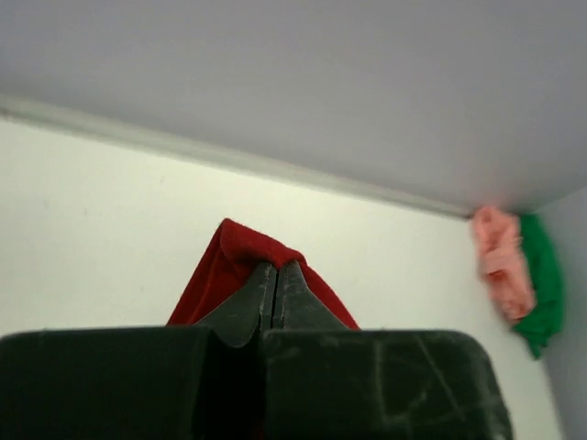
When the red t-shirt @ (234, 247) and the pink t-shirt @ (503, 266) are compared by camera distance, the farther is the pink t-shirt.
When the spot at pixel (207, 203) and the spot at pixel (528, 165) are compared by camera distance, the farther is the spot at pixel (528, 165).
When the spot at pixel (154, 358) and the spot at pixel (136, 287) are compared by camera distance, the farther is the spot at pixel (136, 287).
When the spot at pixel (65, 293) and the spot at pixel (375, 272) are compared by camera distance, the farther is the spot at pixel (375, 272).
